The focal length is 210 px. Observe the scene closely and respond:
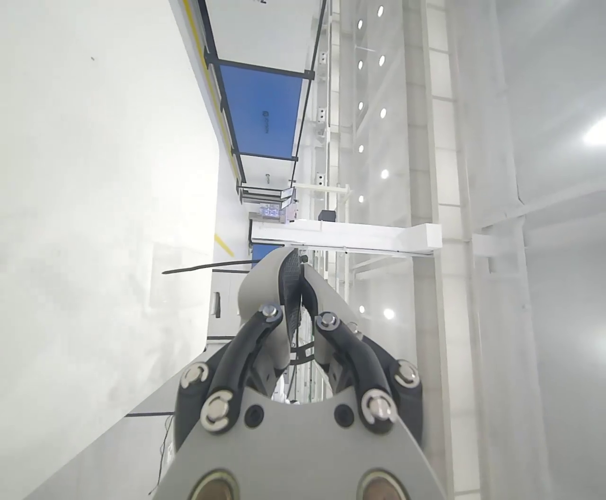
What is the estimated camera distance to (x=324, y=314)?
0.087m

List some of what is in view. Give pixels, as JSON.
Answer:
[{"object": "zip tie", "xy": [204, 266]}]

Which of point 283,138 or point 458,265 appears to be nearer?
point 283,138

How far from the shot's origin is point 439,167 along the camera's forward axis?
3557 millimetres

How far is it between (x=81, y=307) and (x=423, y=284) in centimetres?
408.6

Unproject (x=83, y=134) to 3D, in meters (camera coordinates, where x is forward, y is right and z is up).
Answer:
(0.182, -0.186, 0.105)

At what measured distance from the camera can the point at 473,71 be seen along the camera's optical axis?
3.512m

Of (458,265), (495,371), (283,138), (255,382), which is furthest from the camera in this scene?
(458,265)

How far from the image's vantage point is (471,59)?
3.545 meters

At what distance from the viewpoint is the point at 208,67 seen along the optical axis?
159.5 centimetres

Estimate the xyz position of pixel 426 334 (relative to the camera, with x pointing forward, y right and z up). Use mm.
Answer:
(3360, 2033, -1254)

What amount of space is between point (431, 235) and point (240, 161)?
3026 millimetres

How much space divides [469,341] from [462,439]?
1.256m

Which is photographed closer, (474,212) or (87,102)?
(87,102)

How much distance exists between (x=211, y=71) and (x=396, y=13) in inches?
191.72

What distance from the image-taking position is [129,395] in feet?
0.891

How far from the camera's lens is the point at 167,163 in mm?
328

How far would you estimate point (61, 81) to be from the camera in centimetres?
16.0
